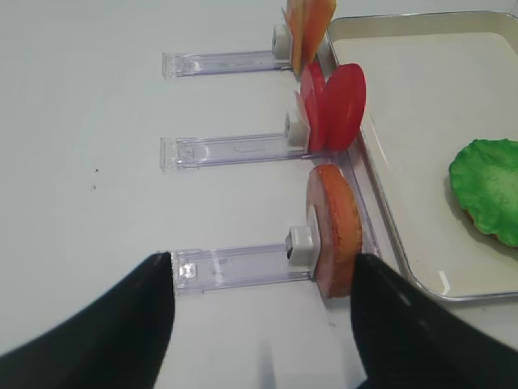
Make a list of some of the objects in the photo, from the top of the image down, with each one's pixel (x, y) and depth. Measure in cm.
orange toy food slice: [318, 14], 40.8 cm
orange toy food slice: [294, 14], 42.8 cm
clear plastic rail: [174, 65], 48.0 cm
red toy tomato slice: [312, 80], 35.4 cm
beige tray: [438, 83], 46.1 cm
red toy tomato slice: [344, 104], 34.0 cm
clear plastic rail: [176, 154], 40.1 cm
green toy lettuce: [484, 174], 36.7 cm
brown toy patty: [333, 199], 25.8 cm

